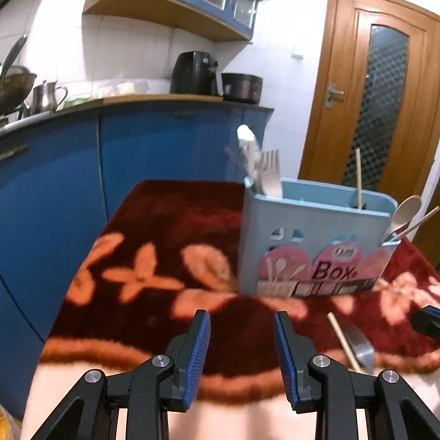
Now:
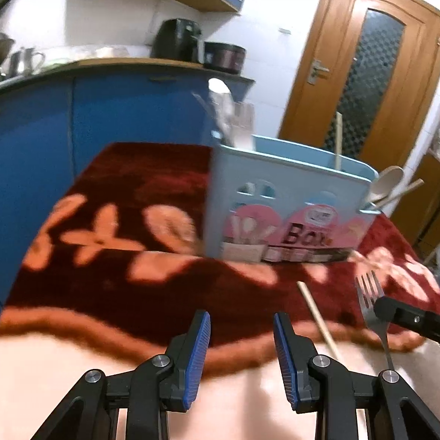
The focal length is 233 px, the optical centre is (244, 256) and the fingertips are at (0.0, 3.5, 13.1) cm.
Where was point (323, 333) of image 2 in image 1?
[350, 360]
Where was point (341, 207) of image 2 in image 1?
[364, 242]
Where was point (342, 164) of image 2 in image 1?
[363, 199]
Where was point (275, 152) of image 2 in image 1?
[301, 196]
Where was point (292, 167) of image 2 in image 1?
[318, 211]
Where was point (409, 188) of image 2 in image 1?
[427, 216]
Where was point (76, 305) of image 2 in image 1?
[122, 338]
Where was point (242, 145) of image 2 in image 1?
[271, 190]
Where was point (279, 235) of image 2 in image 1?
[308, 272]
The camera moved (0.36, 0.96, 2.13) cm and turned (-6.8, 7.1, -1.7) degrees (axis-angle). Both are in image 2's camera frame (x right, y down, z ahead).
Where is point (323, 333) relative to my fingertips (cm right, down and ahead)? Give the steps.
Match in image 1: (350, 360)
Lens distortion: too large to triangulate
Estimated depth ≈ 18.2 cm
Right of the camera ≈ 6.7 cm
Down from the camera ≈ 6.5 cm
From the fingertips = (right, down, depth) - fingertips = (6.7, 6.5, 18.2) - (0.0, 3.5, 13.1) = (6.7, 3.0, 5.1) cm
Would closing now pinch that exact spot? no
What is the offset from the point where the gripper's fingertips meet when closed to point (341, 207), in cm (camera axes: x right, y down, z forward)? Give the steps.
Match in image 1: (364, 242)
Lens distortion: too large to triangulate
Estimated depth ≈ 20.5 cm
Right of the camera ≈ 9.3 cm
Down from the camera ≈ -4.8 cm
From the fingertips = (right, down, depth) - fingertips = (9.3, -4.8, 20.5) - (0.0, 3.5, 13.1) = (9.3, -8.3, 7.4) cm
Would closing now pinch that exact spot? no
